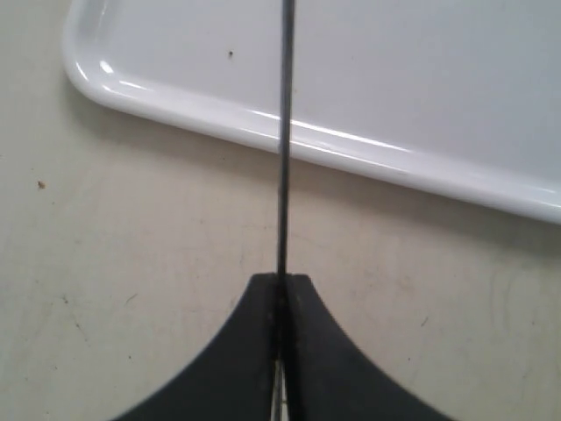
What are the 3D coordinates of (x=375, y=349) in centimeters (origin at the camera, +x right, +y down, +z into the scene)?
(4.1, 6.7, 18.4)

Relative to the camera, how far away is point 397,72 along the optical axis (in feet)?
0.64

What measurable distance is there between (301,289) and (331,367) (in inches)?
1.25

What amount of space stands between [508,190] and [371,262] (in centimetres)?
6.5

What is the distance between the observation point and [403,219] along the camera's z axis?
189mm

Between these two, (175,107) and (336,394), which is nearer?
(336,394)

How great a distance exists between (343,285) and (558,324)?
9.0 centimetres

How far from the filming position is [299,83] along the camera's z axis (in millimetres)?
197

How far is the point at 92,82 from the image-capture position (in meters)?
0.20

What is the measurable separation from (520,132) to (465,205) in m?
0.04

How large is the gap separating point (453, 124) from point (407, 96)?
0.02 meters

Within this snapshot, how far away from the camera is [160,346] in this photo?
18.9cm

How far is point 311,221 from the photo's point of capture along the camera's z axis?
0.19m

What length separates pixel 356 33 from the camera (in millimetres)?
199

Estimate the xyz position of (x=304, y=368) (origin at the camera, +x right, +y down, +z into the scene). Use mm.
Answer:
(4, 30, 73)

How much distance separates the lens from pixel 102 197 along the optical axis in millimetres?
198

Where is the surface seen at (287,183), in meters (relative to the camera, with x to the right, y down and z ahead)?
(0.004, -0.003, 0.194)

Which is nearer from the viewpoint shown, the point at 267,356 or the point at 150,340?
the point at 267,356

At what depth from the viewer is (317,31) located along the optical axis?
20.0 cm

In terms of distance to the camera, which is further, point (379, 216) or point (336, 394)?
point (379, 216)

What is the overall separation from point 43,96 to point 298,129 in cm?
12.2
